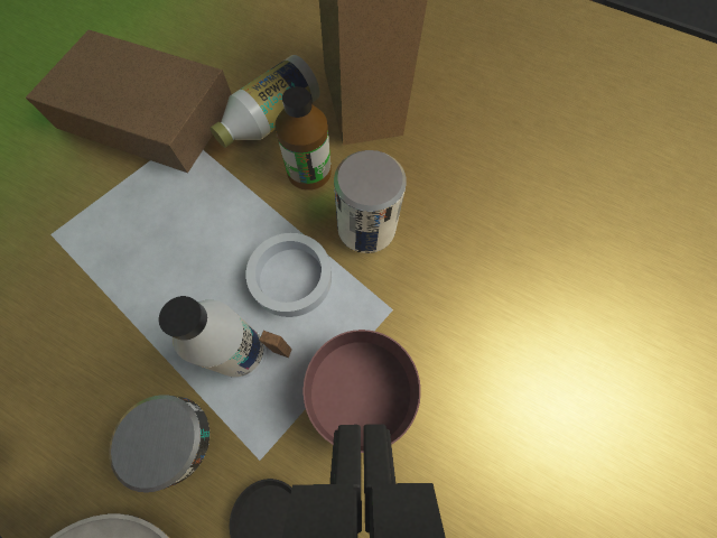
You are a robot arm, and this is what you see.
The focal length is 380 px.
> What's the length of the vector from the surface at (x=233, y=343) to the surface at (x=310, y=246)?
About 6.6in
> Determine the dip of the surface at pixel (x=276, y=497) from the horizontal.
About 0°
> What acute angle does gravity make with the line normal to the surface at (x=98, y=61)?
About 0°
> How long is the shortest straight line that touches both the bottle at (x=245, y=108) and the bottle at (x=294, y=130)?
About 1.6in
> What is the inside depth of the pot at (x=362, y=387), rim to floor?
About 2.1in
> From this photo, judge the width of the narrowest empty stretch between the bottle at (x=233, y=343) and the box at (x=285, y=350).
About 0.3in
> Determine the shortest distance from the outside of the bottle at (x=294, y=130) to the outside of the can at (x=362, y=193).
About 1.9in
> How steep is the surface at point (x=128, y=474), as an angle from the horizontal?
About 1°
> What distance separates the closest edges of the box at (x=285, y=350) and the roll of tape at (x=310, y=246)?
About 1.3in
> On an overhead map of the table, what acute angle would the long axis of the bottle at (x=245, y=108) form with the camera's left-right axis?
About 45°
